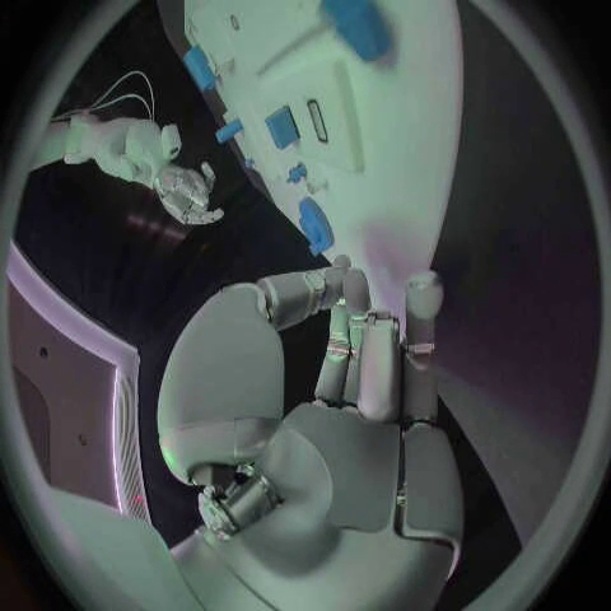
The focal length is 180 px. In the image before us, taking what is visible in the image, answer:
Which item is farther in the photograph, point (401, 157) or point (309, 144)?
point (309, 144)

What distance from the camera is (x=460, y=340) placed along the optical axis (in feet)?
0.32

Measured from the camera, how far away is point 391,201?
0.09 meters

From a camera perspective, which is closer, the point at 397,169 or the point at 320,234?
the point at 397,169

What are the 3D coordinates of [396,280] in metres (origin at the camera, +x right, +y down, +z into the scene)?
(0.078, -0.018, 0.139)

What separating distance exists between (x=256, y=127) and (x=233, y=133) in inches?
1.61

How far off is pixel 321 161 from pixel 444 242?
0.308 feet

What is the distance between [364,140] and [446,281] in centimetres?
8.6

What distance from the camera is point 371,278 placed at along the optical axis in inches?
7.04

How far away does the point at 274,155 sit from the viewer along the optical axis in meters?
0.18

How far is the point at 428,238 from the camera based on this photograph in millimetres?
84

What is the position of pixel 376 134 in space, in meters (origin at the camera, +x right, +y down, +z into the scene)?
(0.036, -0.071, 0.068)

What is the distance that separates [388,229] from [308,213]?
105 millimetres

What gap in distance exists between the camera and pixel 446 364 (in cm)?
12.7

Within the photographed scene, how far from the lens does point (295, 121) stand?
0.326ft

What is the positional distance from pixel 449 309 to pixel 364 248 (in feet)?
0.28

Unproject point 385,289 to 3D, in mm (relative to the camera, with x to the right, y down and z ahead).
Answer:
(79, -14, 165)

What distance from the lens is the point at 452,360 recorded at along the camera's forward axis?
0.12 m

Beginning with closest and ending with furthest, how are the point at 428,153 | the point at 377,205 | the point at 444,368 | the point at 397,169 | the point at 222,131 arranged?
the point at 428,153 → the point at 397,169 → the point at 377,205 → the point at 444,368 → the point at 222,131

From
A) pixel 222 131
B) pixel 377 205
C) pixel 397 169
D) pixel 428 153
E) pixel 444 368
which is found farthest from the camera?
pixel 222 131

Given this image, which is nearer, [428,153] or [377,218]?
[428,153]

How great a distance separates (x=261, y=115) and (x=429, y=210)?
0.594 feet

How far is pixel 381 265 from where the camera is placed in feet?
0.48
